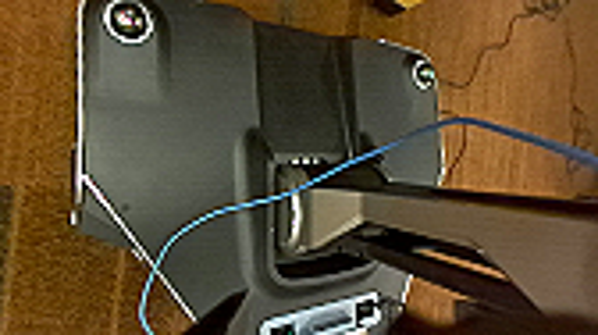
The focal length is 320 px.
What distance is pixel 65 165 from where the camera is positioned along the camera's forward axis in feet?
1.961

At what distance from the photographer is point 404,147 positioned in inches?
24.20

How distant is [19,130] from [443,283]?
69.3 centimetres

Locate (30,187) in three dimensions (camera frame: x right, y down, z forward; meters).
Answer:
(-0.476, 0.035, 0.573)

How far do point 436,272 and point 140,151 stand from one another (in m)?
0.352

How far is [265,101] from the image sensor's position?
0.518 m

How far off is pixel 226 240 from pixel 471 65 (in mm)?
1154

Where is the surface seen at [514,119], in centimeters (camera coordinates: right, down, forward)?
(89.3, -19.9, 133.7)

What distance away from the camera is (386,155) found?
1.951 feet

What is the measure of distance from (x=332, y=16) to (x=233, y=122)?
23.02 inches

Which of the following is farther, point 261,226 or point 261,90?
point 261,90

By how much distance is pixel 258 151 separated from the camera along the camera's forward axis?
0.443m

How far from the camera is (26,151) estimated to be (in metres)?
0.569

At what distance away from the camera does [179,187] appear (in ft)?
1.357

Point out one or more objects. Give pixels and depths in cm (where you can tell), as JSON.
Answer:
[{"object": "pale metallic insert", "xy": [297, 212], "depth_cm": 39.7}, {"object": "thick dark grey jointed bar", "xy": [482, 240], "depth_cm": 22.5}, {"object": "thin blue cable", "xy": [268, 201]}]

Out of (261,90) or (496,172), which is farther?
(496,172)

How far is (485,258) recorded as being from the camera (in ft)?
0.747
